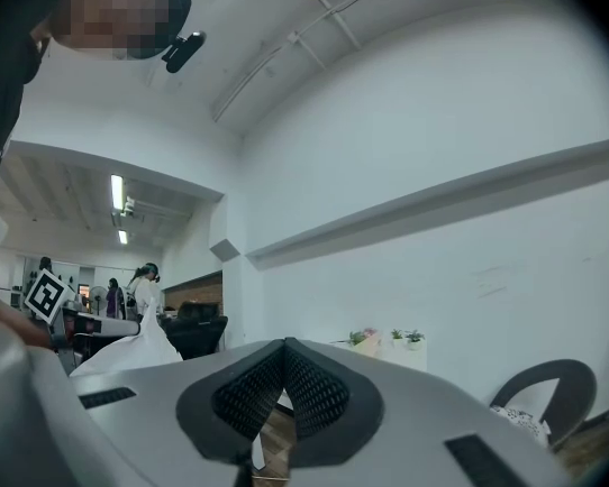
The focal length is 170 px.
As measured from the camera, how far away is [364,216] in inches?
38.60

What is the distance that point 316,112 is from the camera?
4.162ft

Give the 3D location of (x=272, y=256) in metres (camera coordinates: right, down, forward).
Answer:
(-0.292, 0.117, 1.528)

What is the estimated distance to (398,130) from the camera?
83.9 cm

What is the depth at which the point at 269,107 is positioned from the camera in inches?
67.23

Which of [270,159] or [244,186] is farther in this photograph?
[244,186]

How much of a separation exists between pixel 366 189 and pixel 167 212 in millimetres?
3850

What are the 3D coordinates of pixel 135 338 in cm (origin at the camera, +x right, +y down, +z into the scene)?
(-26.7, 14.9, 16.9)

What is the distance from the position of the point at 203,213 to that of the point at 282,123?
208.8 cm

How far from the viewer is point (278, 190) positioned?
138.2 cm

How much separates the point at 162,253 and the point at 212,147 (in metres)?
5.541

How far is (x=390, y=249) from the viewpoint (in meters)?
0.928

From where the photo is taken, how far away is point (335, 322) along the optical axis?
1.034m

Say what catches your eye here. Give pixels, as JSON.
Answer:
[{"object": "sheet", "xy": [134, 352]}]

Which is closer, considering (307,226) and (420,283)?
(420,283)

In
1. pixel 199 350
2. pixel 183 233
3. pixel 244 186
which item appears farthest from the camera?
pixel 183 233

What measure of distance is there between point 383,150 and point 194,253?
3.103 meters

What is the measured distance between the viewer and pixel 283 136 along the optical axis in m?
1.483
